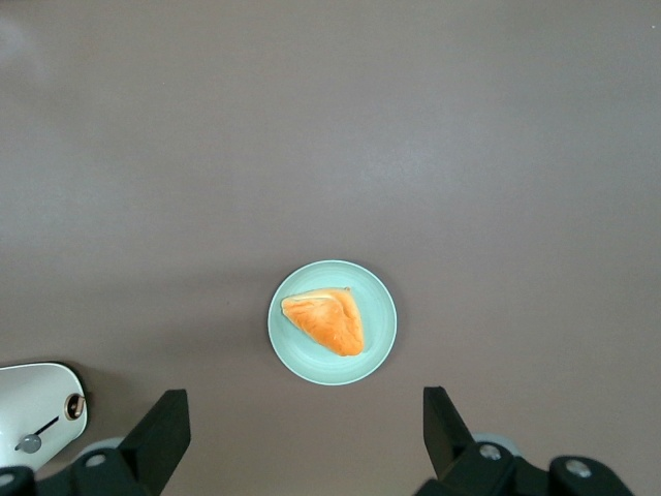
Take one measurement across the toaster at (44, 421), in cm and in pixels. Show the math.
Real span ≈ 14.9 cm
Opposite edges: (44, 363), (44, 465)
Apparent span = 465 − 363 = 102 px
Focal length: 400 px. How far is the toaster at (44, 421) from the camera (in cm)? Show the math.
Depth = focal length × real span ÷ apparent span = 400 × 14.9 ÷ 102 = 58.4 cm
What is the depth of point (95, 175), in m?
0.62
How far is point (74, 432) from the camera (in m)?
0.62
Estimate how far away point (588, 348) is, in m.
0.64
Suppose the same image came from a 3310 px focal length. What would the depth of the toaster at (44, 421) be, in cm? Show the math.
Depth = focal length × real span ÷ apparent span = 3310 × 14.9 ÷ 102 = 483.5 cm
